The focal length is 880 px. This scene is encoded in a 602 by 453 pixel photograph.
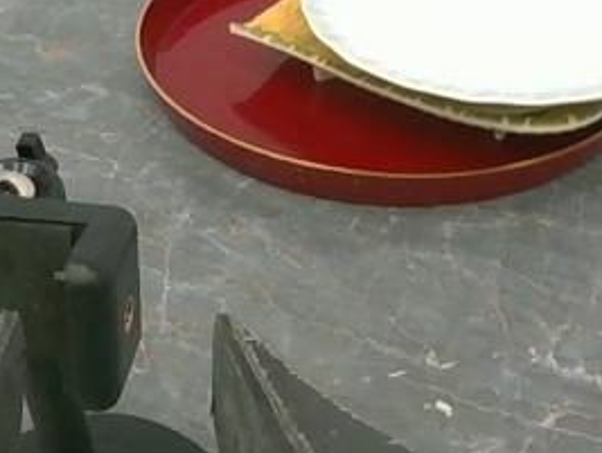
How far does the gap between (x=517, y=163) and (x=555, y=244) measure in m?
0.055

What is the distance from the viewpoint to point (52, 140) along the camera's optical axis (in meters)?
0.498

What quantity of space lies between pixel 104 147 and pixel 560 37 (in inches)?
10.12

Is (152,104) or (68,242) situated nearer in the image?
(68,242)

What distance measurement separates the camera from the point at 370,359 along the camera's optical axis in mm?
390

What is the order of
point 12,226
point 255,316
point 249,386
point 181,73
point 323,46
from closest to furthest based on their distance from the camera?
point 249,386 → point 12,226 → point 255,316 → point 323,46 → point 181,73

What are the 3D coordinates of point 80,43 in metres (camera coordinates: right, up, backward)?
(-0.148, 0.124, -0.580)

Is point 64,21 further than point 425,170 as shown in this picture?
Yes

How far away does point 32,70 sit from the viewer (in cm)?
55.4

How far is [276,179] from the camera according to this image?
46.4 centimetres

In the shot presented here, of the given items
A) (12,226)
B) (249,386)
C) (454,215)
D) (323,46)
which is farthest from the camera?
(323,46)

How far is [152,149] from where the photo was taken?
0.495 metres

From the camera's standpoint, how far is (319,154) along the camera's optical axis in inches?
19.22

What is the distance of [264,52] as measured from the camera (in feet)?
1.857

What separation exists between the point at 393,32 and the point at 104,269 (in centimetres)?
38.1

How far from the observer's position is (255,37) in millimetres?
513

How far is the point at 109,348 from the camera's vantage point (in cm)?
16.4

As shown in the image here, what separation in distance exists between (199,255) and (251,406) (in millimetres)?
328

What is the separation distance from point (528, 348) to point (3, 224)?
286mm

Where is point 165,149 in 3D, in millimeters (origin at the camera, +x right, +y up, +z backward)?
(-77, 43, -495)

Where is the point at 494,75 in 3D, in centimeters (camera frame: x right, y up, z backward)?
(9.5, 7.6, -46.7)

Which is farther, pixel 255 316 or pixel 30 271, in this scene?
pixel 255 316

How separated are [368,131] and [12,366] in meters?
0.397
